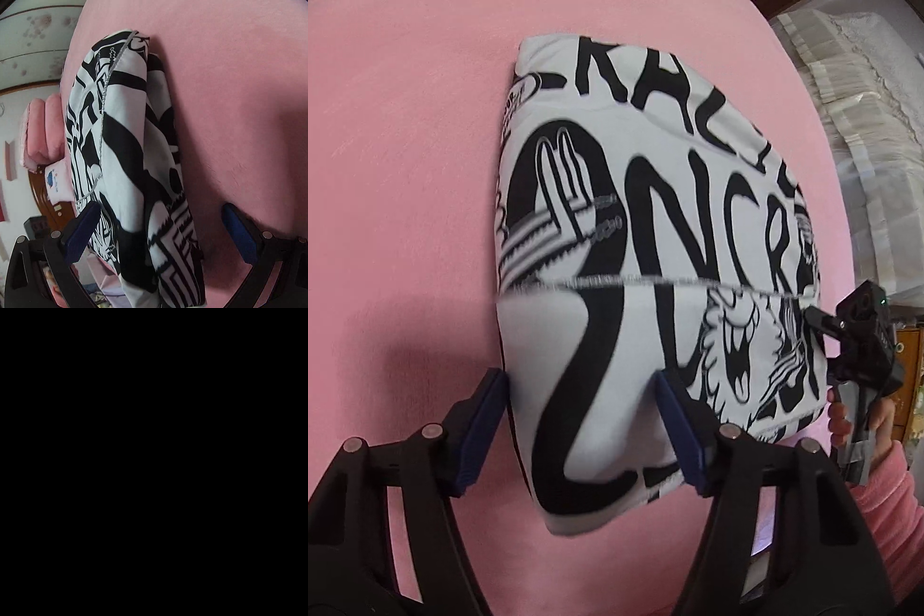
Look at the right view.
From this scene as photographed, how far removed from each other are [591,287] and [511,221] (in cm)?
5.5

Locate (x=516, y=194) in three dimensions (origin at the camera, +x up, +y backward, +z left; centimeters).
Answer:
(5.9, -13.6, 5.0)

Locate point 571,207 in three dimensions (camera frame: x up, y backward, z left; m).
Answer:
(0.050, -0.138, 0.021)

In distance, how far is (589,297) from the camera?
12.5 cm

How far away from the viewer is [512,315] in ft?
0.423

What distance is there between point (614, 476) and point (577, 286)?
0.087 meters

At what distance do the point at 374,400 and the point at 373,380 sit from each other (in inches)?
0.52

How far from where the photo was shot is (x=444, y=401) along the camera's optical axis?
14.5 cm

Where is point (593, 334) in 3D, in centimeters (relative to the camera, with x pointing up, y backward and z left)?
(-1.1, -12.2, 0.9)

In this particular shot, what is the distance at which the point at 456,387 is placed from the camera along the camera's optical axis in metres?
0.150

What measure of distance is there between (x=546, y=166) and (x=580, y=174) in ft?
0.062

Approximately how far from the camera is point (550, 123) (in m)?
0.141

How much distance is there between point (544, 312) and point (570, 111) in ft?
0.412

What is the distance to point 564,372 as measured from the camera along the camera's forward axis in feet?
0.391

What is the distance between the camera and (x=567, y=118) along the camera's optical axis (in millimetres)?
145

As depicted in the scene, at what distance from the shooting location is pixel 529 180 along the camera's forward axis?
0.136 metres

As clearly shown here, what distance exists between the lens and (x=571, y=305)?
0.405 ft
